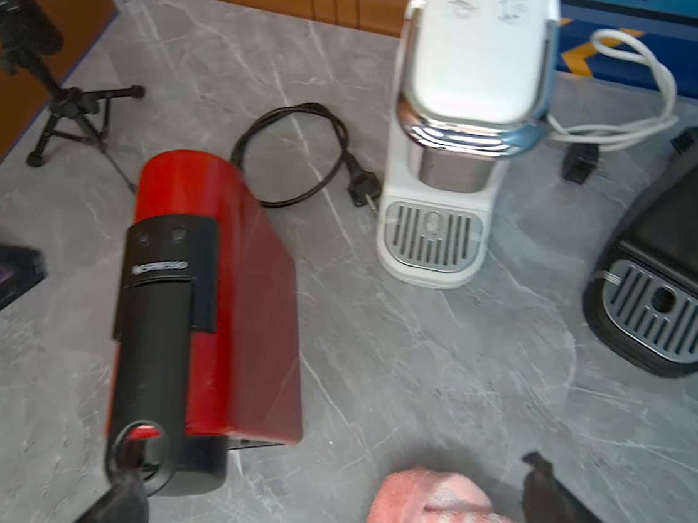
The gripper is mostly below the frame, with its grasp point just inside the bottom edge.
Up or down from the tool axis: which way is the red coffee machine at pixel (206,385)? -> For pointing at the red coffee machine at pixel (206,385), the required vertical shift in the end effector's frame is down.
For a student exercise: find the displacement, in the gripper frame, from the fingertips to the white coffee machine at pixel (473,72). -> Travel 83 millimetres right, 66 millimetres up and 222 millimetres forward.
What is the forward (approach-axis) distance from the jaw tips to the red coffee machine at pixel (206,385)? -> 125 millimetres from the fingertips.
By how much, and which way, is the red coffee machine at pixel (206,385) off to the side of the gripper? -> For the red coffee machine at pixel (206,385): 78 millimetres left.
